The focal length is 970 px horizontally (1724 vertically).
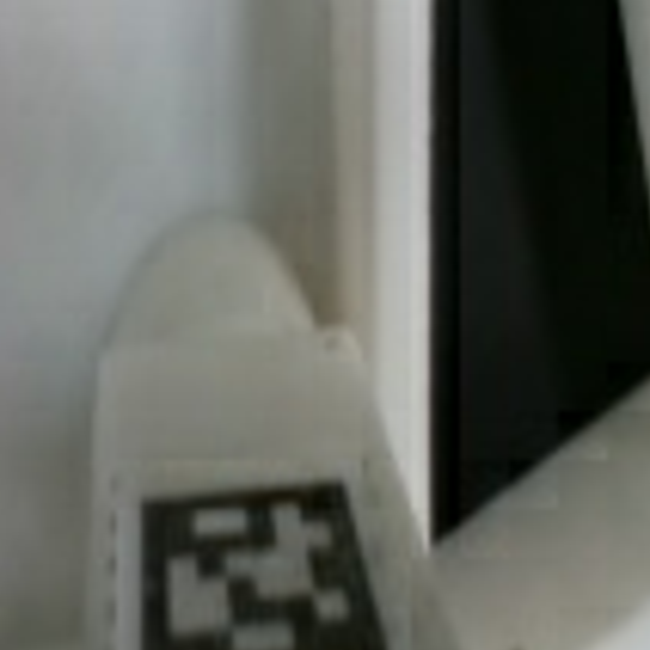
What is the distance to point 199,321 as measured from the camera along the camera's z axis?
13.6cm

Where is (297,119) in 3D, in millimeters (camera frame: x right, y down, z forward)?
(-4, -17, 143)

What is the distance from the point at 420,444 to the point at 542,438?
39 mm

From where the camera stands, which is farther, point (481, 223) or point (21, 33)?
point (481, 223)

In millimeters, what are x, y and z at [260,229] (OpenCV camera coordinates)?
(-10, -8, 144)

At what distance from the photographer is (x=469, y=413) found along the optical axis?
15.9 centimetres

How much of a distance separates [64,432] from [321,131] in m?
0.046

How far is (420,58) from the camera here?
0.122 meters

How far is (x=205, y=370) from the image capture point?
0.103 m

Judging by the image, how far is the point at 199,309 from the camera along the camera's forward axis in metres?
0.137

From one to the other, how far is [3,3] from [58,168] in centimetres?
1.5

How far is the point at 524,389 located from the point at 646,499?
0.021m

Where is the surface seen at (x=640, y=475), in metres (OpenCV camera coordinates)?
(0.048, 0.013, 0.154)

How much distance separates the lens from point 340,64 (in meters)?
0.142

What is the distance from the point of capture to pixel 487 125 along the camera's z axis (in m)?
0.151

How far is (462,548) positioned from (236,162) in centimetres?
5.2

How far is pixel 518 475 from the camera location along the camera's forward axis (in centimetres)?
16.4

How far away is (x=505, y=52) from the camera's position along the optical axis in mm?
149

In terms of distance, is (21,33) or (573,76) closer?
(21,33)

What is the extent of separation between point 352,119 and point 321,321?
2.0 cm
